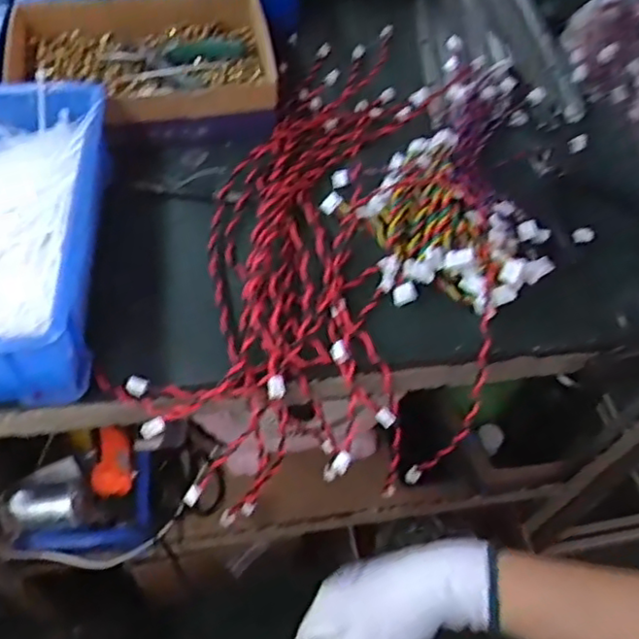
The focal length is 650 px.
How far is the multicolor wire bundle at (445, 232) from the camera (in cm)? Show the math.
Edge pixels: (389, 160), (518, 294)
Real size: about 16.5 cm
Size in pixels = sqrt((518 - 389)^2 + (294 - 160)^2) = 186 px
Depth = focal length * real size / size in pixels = 650 * 16.5 / 186 = 57.7 cm
